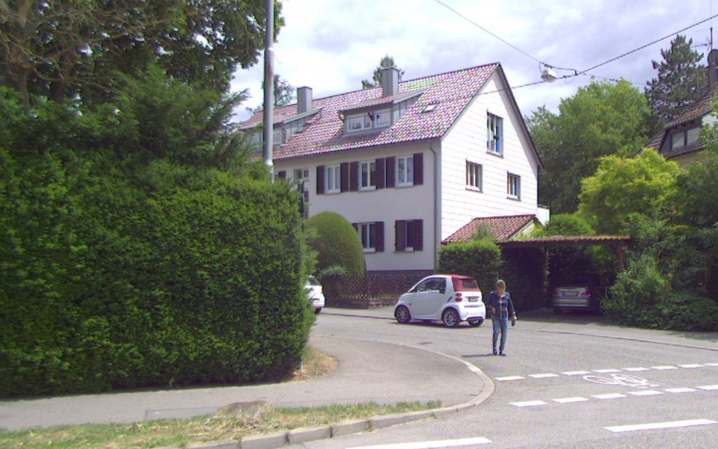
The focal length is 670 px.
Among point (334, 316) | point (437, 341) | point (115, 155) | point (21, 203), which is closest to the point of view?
point (21, 203)

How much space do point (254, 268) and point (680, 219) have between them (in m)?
17.0

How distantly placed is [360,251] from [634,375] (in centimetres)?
1894

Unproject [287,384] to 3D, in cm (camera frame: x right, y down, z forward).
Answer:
(-104, 227, 985)

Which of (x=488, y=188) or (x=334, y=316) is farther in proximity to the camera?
(x=488, y=188)

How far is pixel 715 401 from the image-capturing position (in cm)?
833

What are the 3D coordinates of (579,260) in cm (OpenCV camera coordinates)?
(918, 142, 2683)

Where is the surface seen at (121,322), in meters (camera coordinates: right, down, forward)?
(-3.30, 1.34, 9.69)

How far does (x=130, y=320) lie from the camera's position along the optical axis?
9.72 metres

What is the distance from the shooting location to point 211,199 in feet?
33.9

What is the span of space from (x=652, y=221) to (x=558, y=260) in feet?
20.8

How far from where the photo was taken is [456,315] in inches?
779

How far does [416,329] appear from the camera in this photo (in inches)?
684

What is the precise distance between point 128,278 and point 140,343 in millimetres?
909

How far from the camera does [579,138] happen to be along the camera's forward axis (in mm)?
55581

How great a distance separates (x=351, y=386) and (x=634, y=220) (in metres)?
15.0

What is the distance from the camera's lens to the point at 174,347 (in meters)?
9.82

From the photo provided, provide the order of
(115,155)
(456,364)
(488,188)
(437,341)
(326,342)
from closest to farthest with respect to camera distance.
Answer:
(115,155) → (456,364) → (326,342) → (437,341) → (488,188)

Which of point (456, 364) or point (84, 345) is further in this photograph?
point (456, 364)

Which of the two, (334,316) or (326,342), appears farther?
(334,316)

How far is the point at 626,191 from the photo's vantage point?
77.3 feet

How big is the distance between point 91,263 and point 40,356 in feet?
4.38

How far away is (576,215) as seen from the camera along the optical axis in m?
28.1
